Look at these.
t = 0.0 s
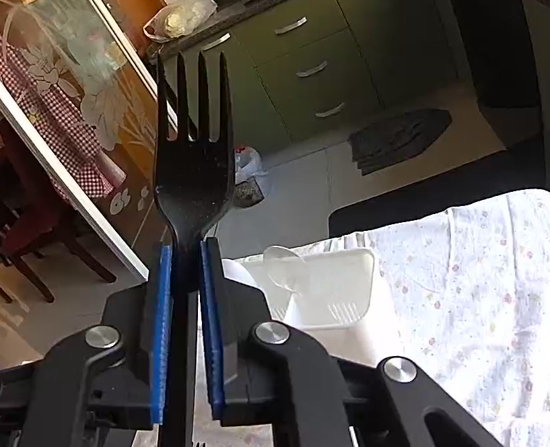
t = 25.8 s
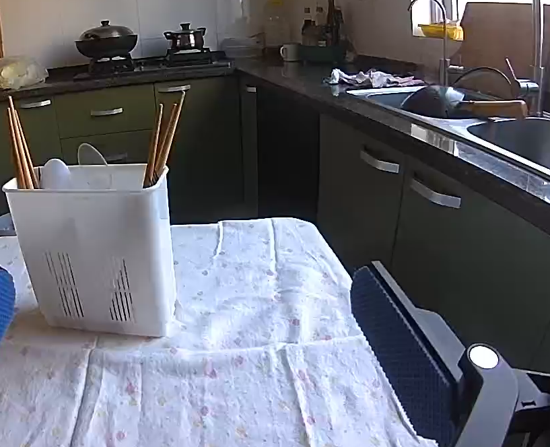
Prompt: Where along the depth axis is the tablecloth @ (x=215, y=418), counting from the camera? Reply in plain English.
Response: The distance between the lens and the tablecloth @ (x=215, y=418) is 12.0 inches.

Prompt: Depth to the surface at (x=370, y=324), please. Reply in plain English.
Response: From the lens, the surface at (x=370, y=324) is about 4.3 inches away.

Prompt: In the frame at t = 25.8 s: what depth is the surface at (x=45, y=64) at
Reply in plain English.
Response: The distance from the camera to the surface at (x=45, y=64) is 78.7 inches.

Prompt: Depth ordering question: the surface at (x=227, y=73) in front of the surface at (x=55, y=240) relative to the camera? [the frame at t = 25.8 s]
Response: No.

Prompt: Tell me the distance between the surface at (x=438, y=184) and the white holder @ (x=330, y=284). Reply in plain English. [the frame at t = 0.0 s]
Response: The estimated distance from the white holder @ (x=330, y=284) to the surface at (x=438, y=184) is 54.3 inches.

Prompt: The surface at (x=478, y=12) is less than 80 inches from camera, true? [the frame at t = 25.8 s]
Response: Yes.

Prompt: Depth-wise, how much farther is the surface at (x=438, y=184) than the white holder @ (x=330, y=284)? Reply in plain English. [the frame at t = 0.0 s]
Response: Subtracting the depth of the white holder @ (x=330, y=284) from that of the surface at (x=438, y=184) gives 48.4 inches.

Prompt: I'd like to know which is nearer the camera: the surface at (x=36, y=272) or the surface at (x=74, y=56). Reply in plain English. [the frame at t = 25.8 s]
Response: Comparing the surface at (x=36, y=272) and the surface at (x=74, y=56), the smaller distance from the camera belongs to the surface at (x=36, y=272).

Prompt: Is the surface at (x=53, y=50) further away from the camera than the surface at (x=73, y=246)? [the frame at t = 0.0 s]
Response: No.

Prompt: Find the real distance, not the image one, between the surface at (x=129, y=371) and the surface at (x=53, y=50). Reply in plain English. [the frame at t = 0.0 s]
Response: The surface at (x=129, y=371) and the surface at (x=53, y=50) sit about 57.8 inches from each other.

